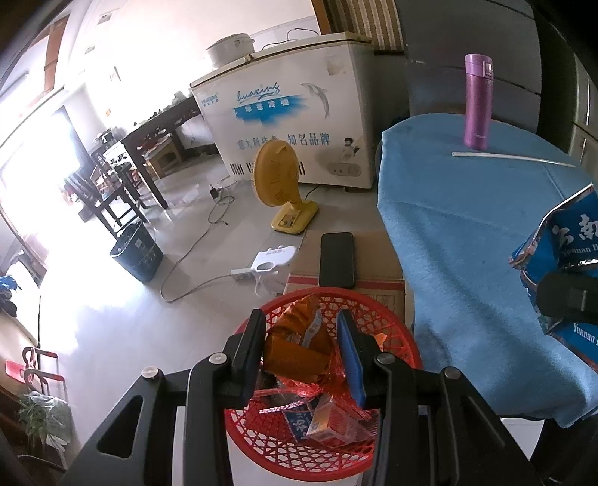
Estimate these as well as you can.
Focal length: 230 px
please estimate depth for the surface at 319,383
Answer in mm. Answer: about 97 mm
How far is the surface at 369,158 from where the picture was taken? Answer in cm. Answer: about 106.7 cm
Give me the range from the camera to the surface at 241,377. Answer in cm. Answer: about 6.9 cm
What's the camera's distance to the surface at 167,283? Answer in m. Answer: about 1.222 m
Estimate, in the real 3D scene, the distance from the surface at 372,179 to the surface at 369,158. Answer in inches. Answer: about 5.9 in
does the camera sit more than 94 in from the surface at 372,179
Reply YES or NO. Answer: NO
